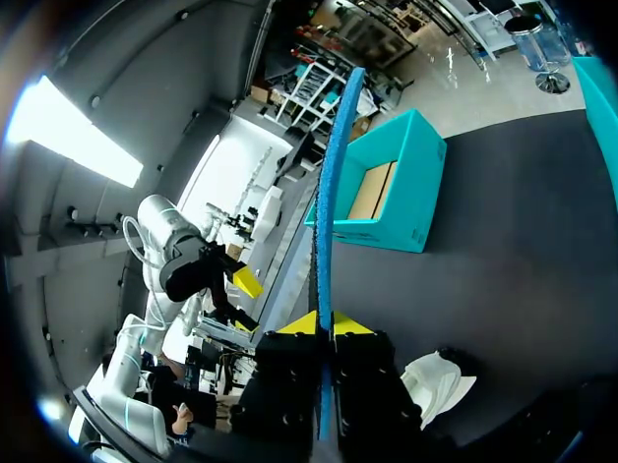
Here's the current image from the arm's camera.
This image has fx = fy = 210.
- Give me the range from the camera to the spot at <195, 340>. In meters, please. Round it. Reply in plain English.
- Estimated at 4.1 metres.
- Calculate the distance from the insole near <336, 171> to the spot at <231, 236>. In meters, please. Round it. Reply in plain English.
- approx 4.5 metres
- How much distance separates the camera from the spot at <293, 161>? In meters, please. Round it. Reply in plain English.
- Roughly 3.3 metres from the viewpoint.
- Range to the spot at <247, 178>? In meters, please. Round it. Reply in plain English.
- That's 4.4 metres.
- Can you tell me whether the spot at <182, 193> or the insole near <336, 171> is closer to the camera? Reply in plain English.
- It looks like the insole near <336, 171> is nearer.
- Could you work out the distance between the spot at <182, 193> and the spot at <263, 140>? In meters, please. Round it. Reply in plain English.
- ~2.2 metres
